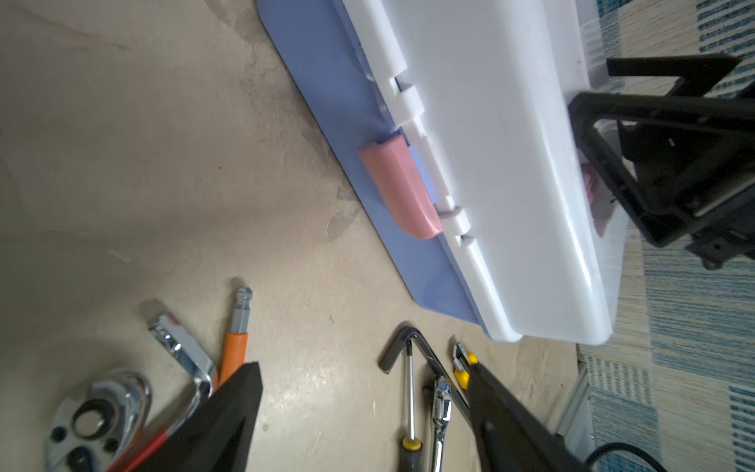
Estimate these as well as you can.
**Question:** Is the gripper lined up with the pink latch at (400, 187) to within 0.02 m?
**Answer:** No

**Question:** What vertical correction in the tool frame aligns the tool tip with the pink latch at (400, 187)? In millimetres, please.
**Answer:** 46 mm up

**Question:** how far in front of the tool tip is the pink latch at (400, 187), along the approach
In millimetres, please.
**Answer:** 65 mm

